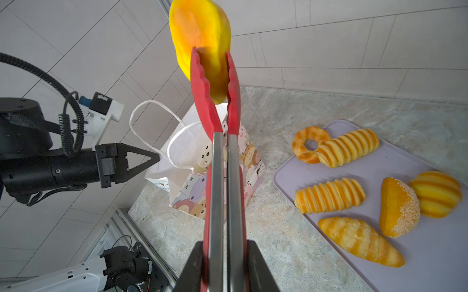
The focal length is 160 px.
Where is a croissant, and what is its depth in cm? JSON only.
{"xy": [353, 145], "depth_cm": 39.7}
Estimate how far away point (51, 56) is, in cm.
46.7
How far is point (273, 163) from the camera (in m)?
0.520
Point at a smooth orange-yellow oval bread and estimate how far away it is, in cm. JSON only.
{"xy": [351, 233], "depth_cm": 32.9}
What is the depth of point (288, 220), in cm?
43.0
